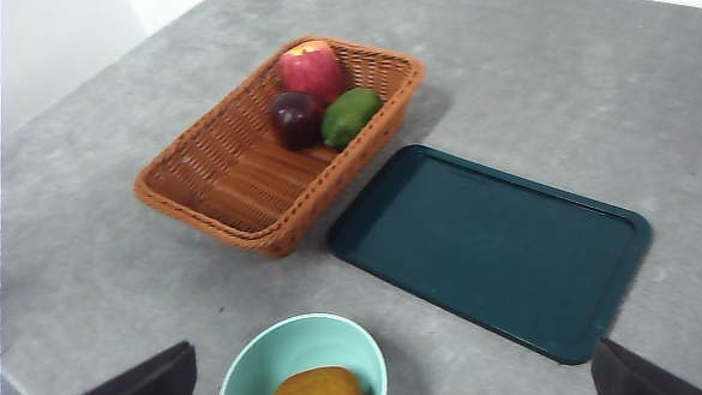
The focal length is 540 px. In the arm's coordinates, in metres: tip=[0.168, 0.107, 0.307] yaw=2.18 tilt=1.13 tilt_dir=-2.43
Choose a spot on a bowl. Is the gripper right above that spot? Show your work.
Bowl: pixel (241, 391)
Going straight down, the gripper lands: below the picture
Offset right in the picture ≈ -0.164 m
Offset up in the picture ≈ 0.124 m
Picture right, in the arm's axes = (cos(yaw), sin(yaw)) = (cos(2.18), sin(2.18)) = (-0.572, 0.820)
Picture up, in the arm's axes = (-sin(yaw), cos(yaw)) = (-0.820, -0.572)
Move = offset right · picture right + offset up · picture up = -0.164 · (-0.572, 0.820) + 0.124 · (-0.820, -0.572) = (-0.008, -0.205) m
Goal = tip + move = (0.168, 0.107) + (-0.008, -0.205) = (0.160, -0.098) m
Length of the move = √((-0.008)² + (-0.205)²) = 0.205 m
Lined up (within 0.02 m)? 0.205 ≥ 0.02, so no
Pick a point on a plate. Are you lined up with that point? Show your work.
Plate: pixel (492, 247)
Going straight down, the gripper lands: below the picture
Offset right in the picture ≈ 0.037 m
Offset up in the picture ≈ 0.261 m
Picture right, in the arm's axes = (cos(yaw), sin(yaw)) = (cos(2.18), sin(2.18)) = (-0.572, 0.820)
Picture up, in the arm's axes = (-sin(yaw), cos(yaw)) = (-0.820, -0.572)
Move = offset right · picture right + offset up · picture up = 0.037 · (-0.572, 0.820) + 0.261 · (-0.820, -0.572) = (-0.235, -0.119) m
Goal = tip + move = (0.168, 0.107) + (-0.235, -0.119) = (-0.067, -0.012) m
Length of the move = √((-0.235)² + (-0.119)²) = 0.263 m
Lined up (within 0.02 m)? 0.263 ≥ 0.02, so no
